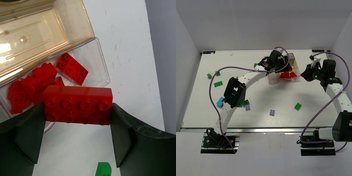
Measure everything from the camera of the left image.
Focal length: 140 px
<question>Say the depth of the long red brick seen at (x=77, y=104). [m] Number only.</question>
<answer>0.132</answer>
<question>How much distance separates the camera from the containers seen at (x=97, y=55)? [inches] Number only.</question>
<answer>12.3</answer>
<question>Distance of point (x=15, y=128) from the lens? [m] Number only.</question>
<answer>0.080</answer>
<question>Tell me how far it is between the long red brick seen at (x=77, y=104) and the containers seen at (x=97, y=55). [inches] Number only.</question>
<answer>8.0</answer>
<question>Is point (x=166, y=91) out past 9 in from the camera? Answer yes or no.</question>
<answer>Yes.</answer>
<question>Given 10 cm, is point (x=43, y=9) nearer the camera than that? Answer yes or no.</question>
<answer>No.</answer>
